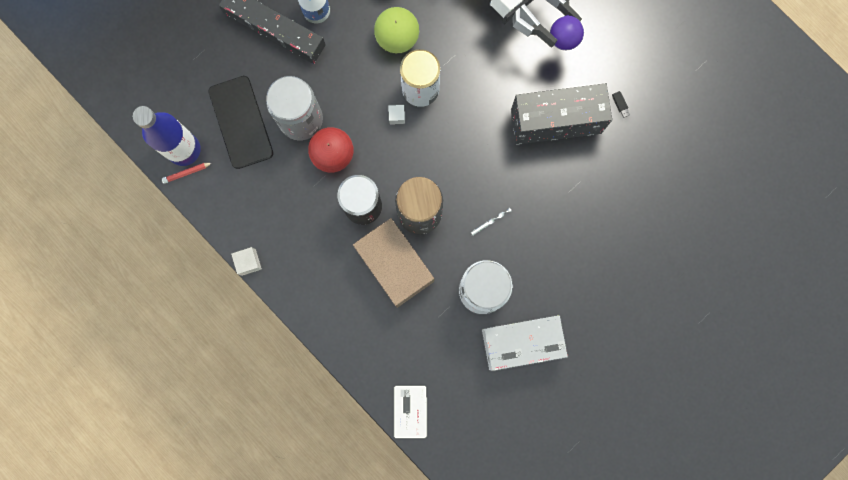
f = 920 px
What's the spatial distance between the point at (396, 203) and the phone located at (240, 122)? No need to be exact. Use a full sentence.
The 3D distance between the point at (396, 203) and the phone located at (240, 122) comes to 0.3 metres.
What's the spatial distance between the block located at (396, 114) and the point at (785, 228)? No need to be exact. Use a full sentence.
The 3D distance between the block located at (396, 114) and the point at (785, 228) comes to 0.7 metres.
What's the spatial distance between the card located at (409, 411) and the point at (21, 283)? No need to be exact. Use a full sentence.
The 3D distance between the card located at (409, 411) and the point at (21, 283) comes to 1.2 metres.
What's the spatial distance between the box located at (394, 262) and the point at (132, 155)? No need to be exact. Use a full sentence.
The 3D distance between the box located at (394, 262) and the point at (132, 155) comes to 0.5 metres.
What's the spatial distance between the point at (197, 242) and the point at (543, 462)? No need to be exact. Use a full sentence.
The 3D distance between the point at (197, 242) and the point at (543, 462) comes to 1.1 metres.
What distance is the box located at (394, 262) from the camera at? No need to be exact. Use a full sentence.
The camera sees the box located at (394, 262) at a depth of 1.5 metres.
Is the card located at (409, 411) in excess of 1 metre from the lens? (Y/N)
Y
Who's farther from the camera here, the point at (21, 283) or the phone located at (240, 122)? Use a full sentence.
Of the two, the point at (21, 283) and the phone located at (240, 122), the farther is the point at (21, 283).
